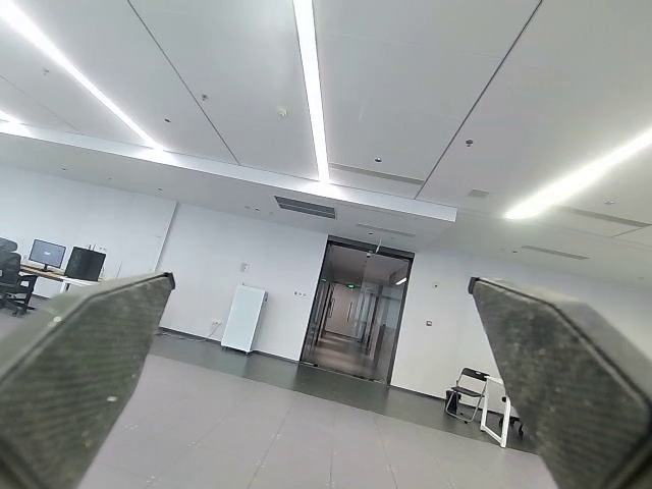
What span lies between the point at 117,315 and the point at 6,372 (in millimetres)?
23

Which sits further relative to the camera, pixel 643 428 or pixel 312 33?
pixel 312 33

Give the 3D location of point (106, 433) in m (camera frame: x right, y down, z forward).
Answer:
(-0.046, 0.036, 0.065)

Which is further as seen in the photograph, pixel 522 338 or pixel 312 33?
pixel 312 33

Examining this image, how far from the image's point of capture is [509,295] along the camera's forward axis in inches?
2.95

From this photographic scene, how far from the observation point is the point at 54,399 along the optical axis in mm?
52

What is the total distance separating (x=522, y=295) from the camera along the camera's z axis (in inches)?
2.79

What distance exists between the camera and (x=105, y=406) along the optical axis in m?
0.064

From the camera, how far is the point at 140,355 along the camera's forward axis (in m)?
0.077

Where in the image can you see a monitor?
[46, 254]

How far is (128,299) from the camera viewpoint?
0.236 ft

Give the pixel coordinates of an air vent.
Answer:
(304,207)

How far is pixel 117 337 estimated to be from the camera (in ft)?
0.224

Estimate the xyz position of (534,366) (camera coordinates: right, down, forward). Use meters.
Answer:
(0.045, 0.022, 0.066)

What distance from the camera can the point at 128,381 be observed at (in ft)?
0.238

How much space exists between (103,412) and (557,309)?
0.094 meters

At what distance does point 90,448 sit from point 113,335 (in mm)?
22

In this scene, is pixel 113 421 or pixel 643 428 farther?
pixel 113 421

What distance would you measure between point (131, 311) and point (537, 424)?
0.094 meters
